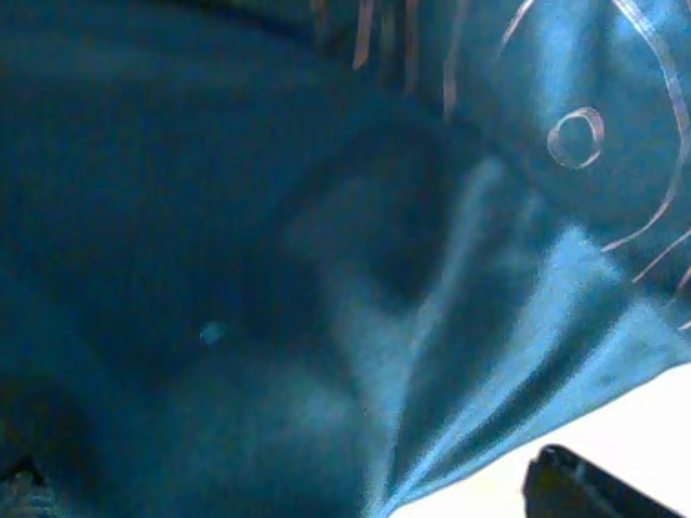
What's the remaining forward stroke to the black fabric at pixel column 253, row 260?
About 2 centimetres.

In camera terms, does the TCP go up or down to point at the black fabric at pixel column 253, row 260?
Up.

